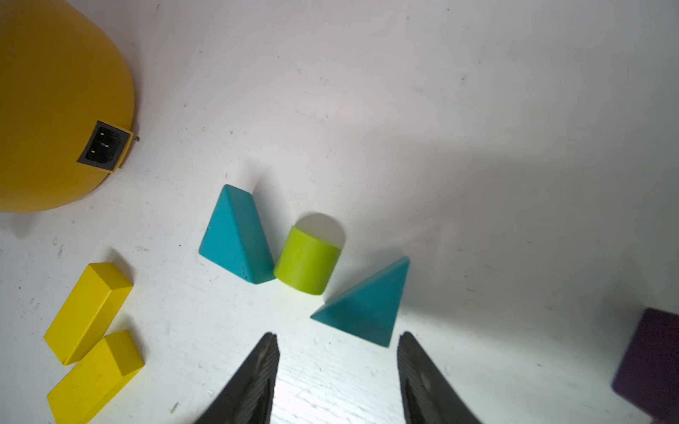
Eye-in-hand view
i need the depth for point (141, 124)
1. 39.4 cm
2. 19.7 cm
2
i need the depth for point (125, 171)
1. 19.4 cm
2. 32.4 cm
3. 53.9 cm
1
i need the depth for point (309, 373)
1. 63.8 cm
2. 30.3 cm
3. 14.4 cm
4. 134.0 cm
3
